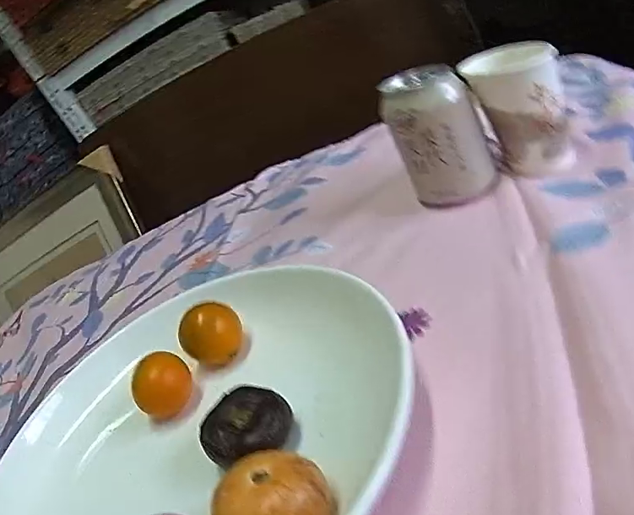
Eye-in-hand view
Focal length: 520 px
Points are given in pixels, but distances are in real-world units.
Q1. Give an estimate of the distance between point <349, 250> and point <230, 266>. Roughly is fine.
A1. 11 centimetres

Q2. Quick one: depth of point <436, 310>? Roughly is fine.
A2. 27 centimetres

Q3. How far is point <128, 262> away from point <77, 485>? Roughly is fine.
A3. 34 centimetres

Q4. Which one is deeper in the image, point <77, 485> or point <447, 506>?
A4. point <77, 485>

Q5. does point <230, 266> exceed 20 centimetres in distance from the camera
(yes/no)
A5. yes

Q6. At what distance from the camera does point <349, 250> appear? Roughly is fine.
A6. 37 centimetres

